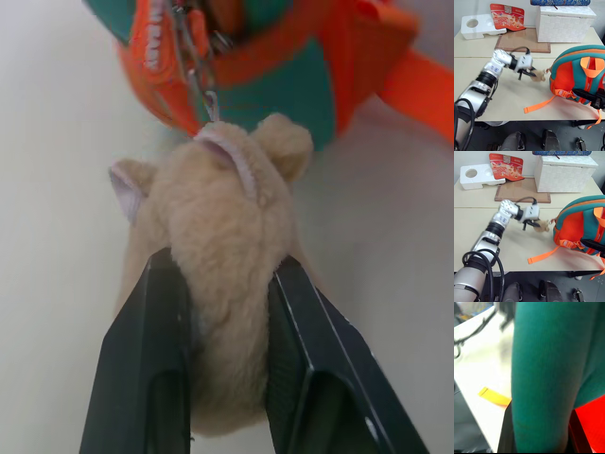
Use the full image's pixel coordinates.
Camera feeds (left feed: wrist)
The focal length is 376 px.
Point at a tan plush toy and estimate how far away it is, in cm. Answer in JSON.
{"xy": [219, 274], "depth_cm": 7.1}
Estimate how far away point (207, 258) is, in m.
0.07
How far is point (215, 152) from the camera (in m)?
0.09
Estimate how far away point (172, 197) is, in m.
0.09
